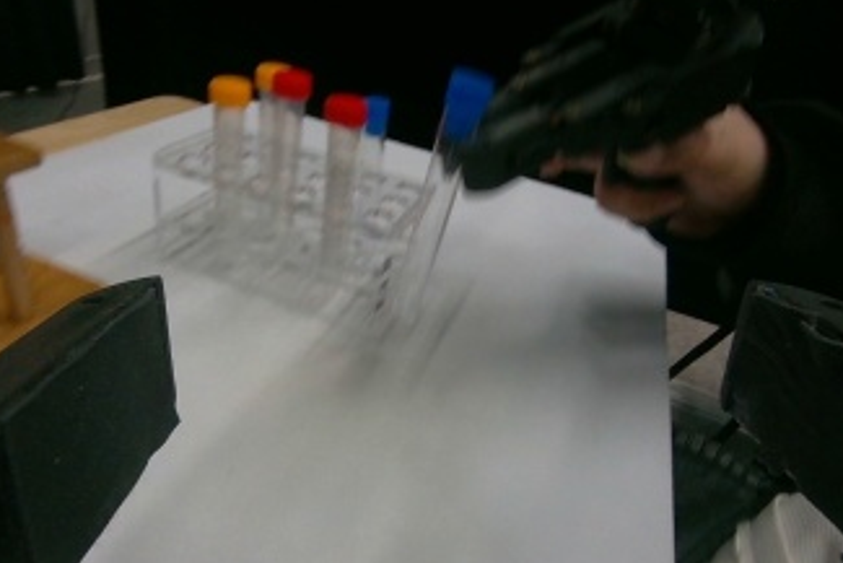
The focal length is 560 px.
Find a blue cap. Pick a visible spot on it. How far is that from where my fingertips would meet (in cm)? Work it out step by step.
Where the fingertips would meet: pixel (445, 310), depth ≈ 11.2 cm
Blue cap: pixel (468, 94), depth ≈ 20.9 cm
Forward = object depth - fingertip depth = 20.9 - 11.2 = 9.7 cm
Right of the fingertips ≈ 1.8 cm
Down from the fingertips ≈ -7.5 cm
Total distance = √(forward² + right² + down²) = √(9.7² + 1.8² + (-7.5)²) = 12.4 cm
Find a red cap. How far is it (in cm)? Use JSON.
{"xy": [346, 105], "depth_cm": 27.7}
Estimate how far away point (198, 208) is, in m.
0.362
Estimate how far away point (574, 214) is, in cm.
53.7
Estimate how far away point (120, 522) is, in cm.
21.2
